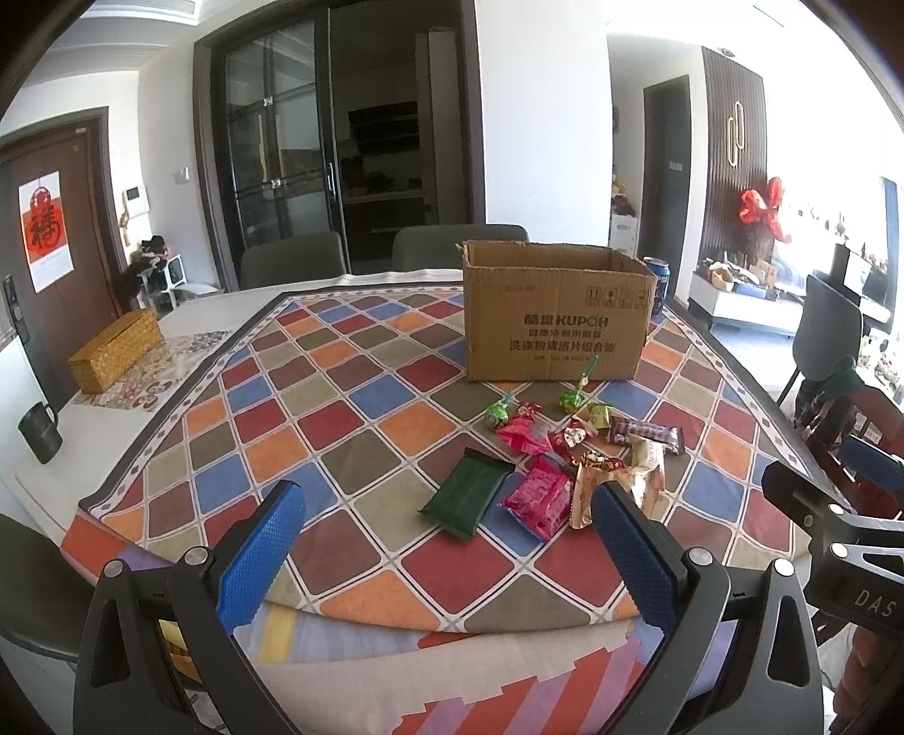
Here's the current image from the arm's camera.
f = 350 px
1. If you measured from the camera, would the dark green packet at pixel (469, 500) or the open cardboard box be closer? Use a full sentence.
Of the dark green packet at pixel (469, 500) and the open cardboard box, the shallower in depth is the dark green packet.
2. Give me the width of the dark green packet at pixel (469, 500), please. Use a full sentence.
The real width of the dark green packet at pixel (469, 500) is roughly 4.7cm.
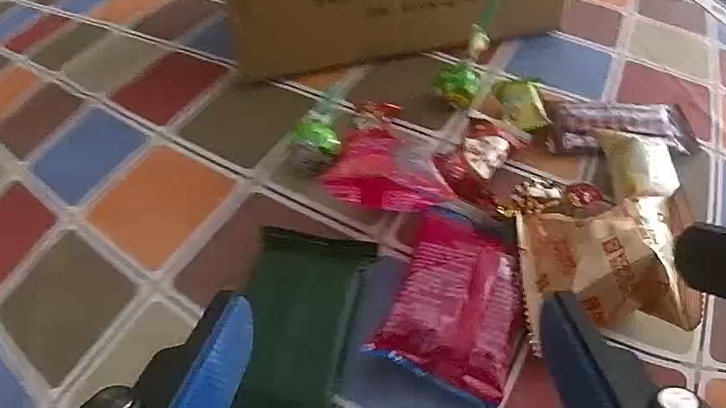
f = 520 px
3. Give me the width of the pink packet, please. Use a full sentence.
The real width of the pink packet is roughly 4.8cm.
